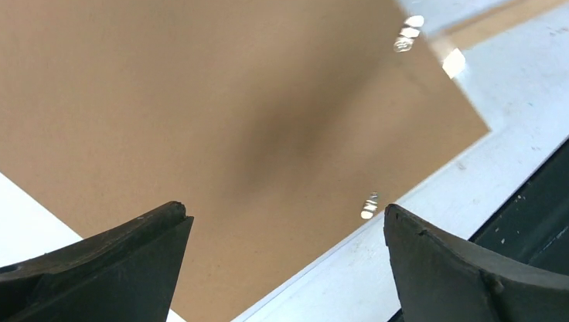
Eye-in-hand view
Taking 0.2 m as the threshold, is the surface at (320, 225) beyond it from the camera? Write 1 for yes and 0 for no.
1
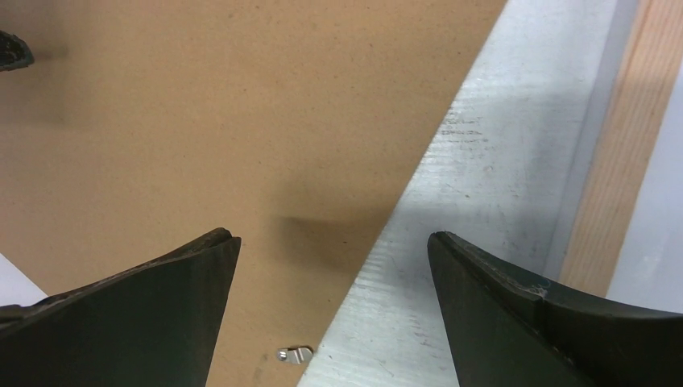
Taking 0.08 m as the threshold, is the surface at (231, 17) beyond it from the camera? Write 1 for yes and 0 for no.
1
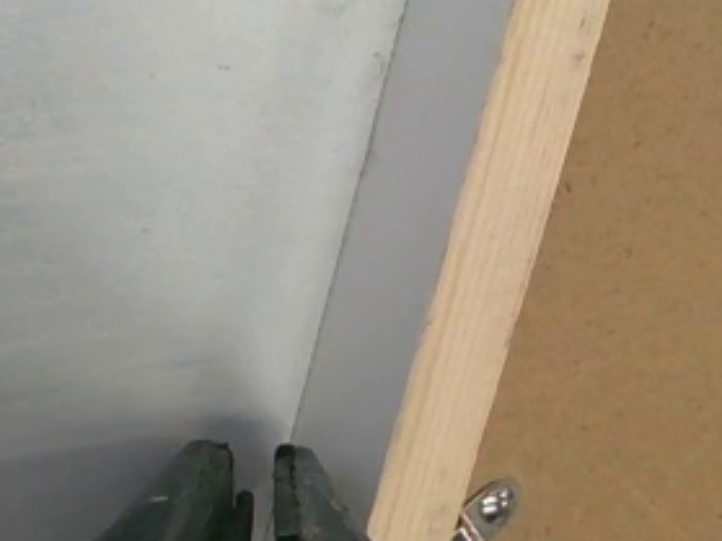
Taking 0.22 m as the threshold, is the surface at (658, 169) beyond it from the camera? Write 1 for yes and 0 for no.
0
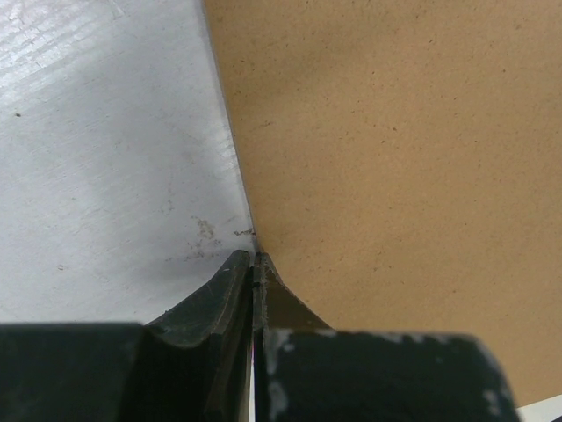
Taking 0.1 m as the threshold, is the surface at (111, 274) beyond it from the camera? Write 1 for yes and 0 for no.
1
